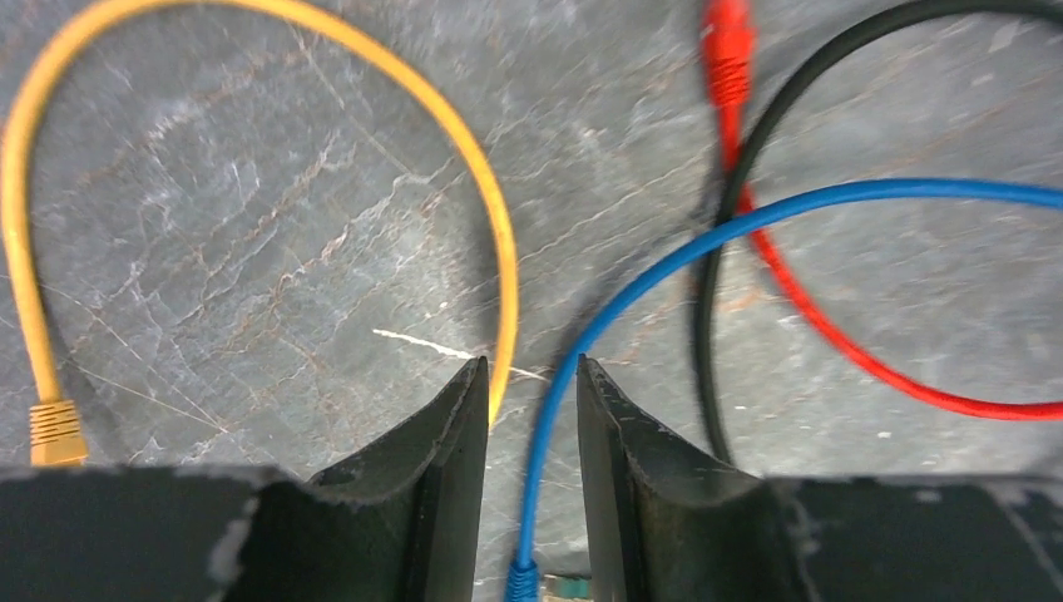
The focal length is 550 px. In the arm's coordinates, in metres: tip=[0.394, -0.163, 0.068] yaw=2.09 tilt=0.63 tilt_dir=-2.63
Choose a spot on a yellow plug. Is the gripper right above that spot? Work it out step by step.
Yellow plug: at (60, 450)
Going straight down, the gripper lands at: (532, 317)
Offset right in the image: about -0.175 m
Offset up in the image: about -0.048 m
Image right, in the arm's axes = (cos(yaw), sin(yaw)) = (cos(2.09), sin(2.09)) = (-0.496, 0.868)
Image up, in the arm's axes = (-sin(yaw), cos(yaw)) = (-0.868, -0.496)
Move = offset right * image right + offset up * image up = -0.175 * (-0.496, 0.868) + (-0.048) * (-0.868, -0.496) = (0.128, -0.128) m
Goal = tip + move = (0.394, -0.163) + (0.128, -0.128) = (0.522, -0.291) m
Length of the move = sqrt(0.128^2 + (-0.128)^2) = 0.181 m
Lined up (within 0.02 m)? 0.181 >= 0.02, so no
